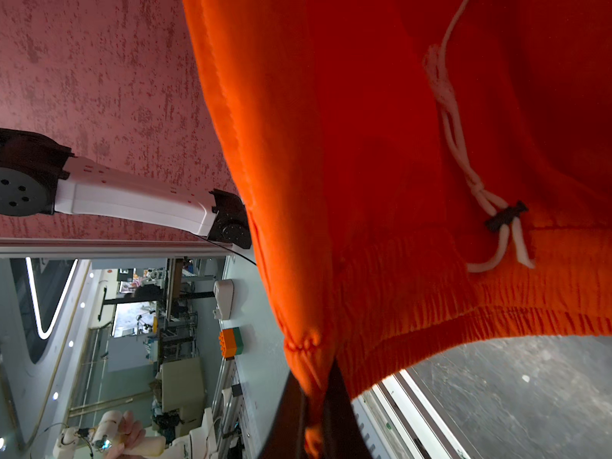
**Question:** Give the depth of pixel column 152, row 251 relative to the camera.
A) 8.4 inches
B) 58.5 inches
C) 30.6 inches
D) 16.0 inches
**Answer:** C

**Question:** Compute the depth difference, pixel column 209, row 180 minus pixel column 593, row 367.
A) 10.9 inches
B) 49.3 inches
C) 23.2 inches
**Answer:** C

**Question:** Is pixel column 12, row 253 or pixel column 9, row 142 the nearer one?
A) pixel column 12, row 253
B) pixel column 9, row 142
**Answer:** B

